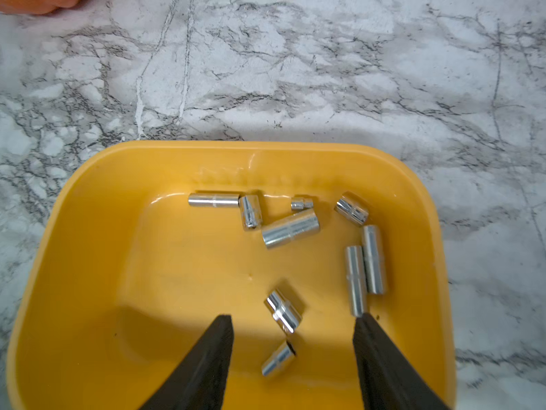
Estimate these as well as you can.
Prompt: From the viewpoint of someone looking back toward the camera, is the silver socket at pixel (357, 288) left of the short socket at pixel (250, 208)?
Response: Yes.

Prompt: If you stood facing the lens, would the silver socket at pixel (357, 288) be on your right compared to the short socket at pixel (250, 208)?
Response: No.

